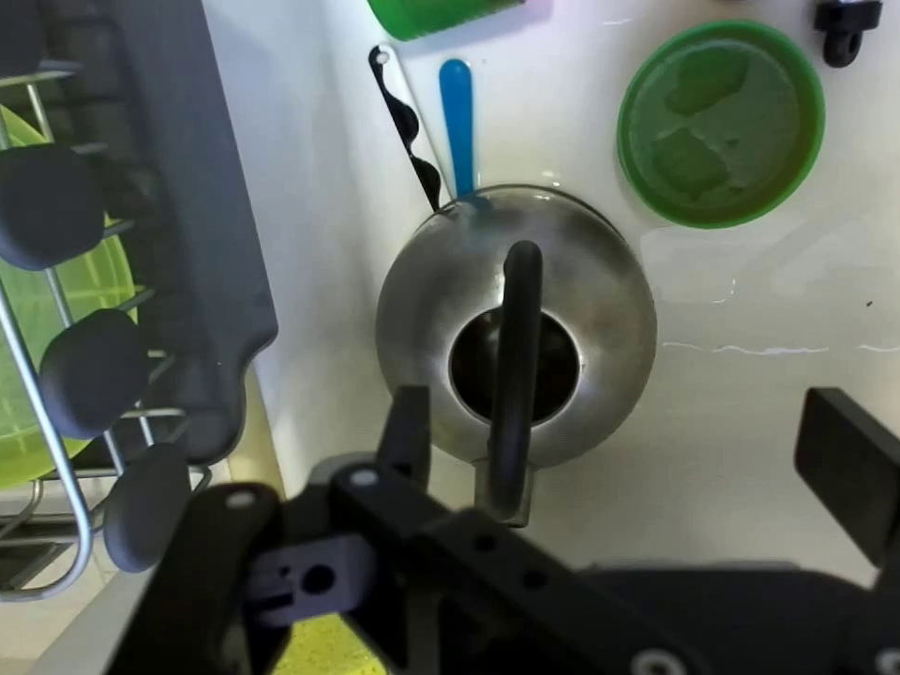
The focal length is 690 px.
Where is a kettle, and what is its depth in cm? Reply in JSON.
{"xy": [517, 310], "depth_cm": 30.2}
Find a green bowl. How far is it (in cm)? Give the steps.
Position in the image: (721, 115)
Edges: (661, 47), (781, 201)
Apparent size = sqrt((781 - 661)**2 + (201 - 47)**2) = 195 px
True size ~ 11.9 cm
Distance = focal length * true size / apparent size = 690 * 11.9 / 195 = 42.1 cm
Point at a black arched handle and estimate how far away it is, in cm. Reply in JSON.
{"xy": [508, 446], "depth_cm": 29.6}
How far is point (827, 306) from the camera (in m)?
0.486
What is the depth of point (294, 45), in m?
0.416
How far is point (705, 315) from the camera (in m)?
0.501
